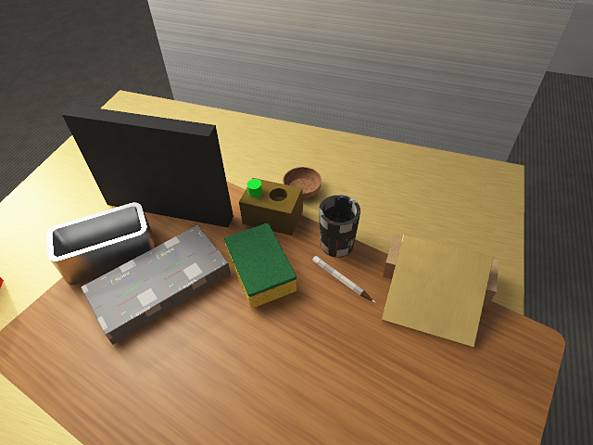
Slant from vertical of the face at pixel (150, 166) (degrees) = 0
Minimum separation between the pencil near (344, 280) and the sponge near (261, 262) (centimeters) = 3.7
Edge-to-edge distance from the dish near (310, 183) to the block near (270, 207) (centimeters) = 1.3
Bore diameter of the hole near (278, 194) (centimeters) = 2.6
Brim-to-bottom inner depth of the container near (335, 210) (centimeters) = 6.4
